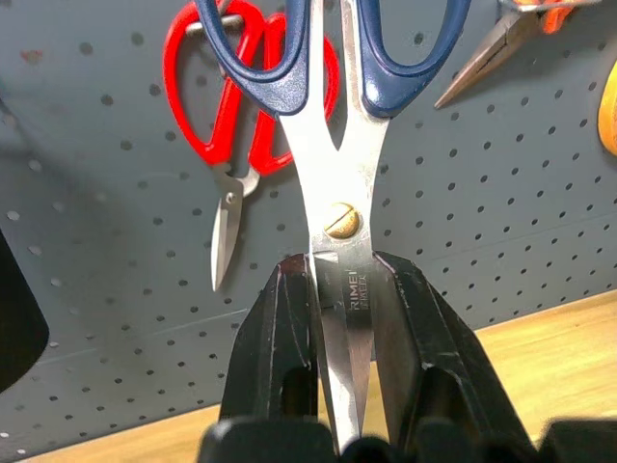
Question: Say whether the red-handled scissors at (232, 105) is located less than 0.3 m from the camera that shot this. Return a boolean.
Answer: true

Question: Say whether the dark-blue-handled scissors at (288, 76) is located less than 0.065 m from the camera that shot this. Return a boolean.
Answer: false

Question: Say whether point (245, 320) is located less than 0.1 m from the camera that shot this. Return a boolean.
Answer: true

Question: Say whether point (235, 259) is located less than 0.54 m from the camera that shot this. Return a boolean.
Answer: true

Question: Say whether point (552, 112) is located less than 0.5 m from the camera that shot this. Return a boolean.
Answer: true

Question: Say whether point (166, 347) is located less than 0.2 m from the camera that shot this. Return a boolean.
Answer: false

